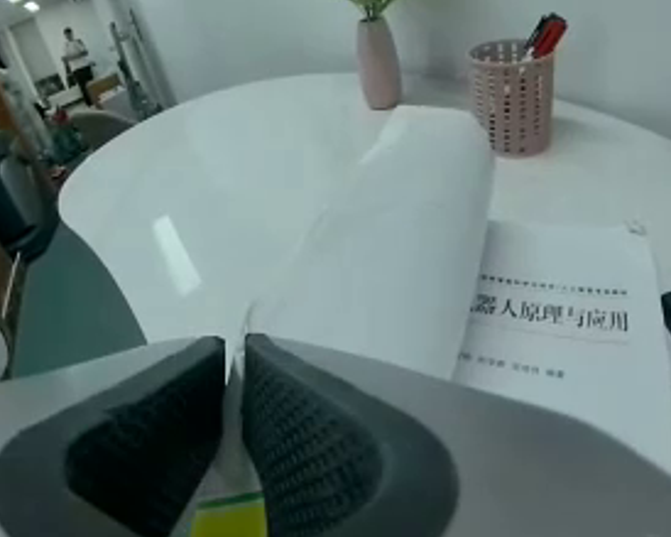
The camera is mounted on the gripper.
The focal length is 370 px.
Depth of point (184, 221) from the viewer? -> 0.392 m
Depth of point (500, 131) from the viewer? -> 0.361 m
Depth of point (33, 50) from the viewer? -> 2.545 m
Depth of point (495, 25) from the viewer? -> 0.426 m
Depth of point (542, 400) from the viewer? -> 0.192 m
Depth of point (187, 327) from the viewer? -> 0.282 m
